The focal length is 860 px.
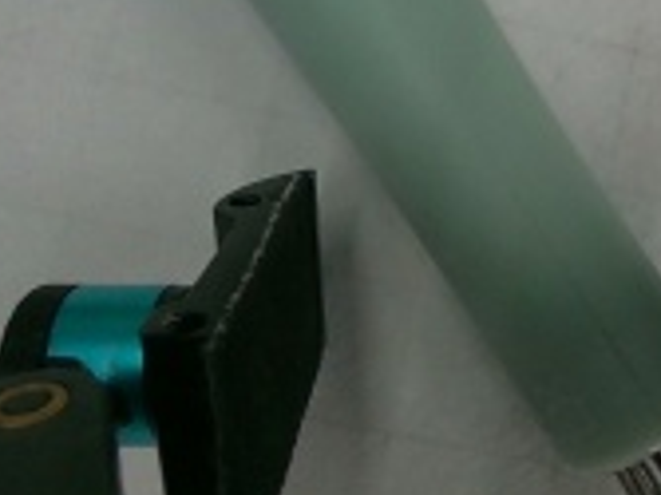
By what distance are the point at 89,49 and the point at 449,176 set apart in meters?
0.055

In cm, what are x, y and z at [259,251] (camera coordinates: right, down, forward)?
(-0.6, 0.0, 7.7)

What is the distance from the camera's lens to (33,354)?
0.078m

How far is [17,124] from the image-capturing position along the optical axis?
12.0 centimetres

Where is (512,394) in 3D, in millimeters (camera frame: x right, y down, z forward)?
(24, 19, 114)

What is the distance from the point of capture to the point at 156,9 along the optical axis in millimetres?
119

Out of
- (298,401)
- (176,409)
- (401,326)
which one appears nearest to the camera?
(176,409)

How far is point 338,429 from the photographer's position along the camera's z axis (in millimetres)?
116

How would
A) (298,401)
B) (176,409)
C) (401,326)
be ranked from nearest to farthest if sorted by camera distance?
(176,409)
(298,401)
(401,326)

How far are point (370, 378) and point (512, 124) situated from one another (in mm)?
41

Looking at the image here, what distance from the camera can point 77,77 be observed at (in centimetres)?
11.9

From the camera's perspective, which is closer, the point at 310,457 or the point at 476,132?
the point at 476,132

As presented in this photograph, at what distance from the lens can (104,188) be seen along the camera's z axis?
0.119 m

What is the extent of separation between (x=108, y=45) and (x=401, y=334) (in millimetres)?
55

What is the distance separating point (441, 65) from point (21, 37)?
0.059 metres

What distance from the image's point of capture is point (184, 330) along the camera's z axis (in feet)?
0.225

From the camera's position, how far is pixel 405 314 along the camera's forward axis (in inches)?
4.53

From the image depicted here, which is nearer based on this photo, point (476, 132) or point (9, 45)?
point (476, 132)

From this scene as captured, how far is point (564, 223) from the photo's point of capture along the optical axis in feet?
0.298

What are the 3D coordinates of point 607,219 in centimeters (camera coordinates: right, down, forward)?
(3.1, -0.3, 9.2)

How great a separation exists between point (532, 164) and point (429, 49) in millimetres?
17

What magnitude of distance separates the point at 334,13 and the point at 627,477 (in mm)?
71

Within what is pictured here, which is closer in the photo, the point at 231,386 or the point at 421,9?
the point at 231,386
